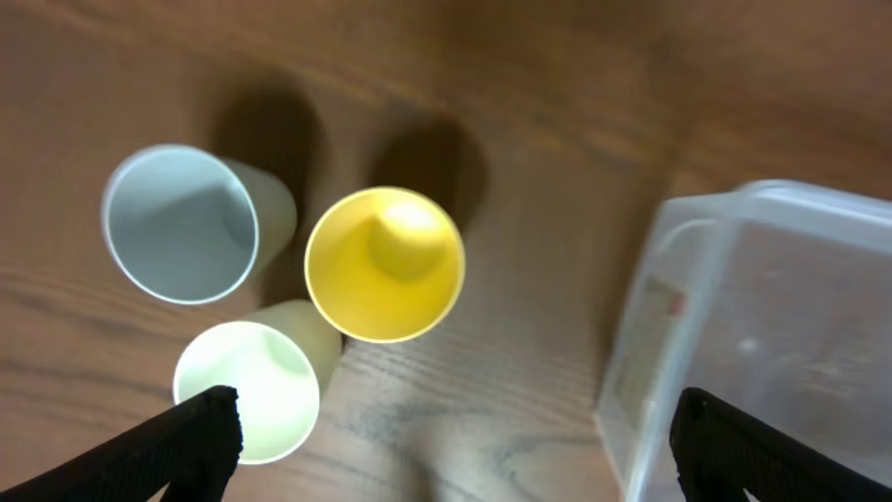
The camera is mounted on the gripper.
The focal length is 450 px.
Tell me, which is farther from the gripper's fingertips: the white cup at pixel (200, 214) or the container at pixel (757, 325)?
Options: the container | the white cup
the container
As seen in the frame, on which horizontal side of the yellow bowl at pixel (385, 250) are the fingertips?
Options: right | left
right
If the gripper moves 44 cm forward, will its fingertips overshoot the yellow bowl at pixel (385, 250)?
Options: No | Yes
Yes
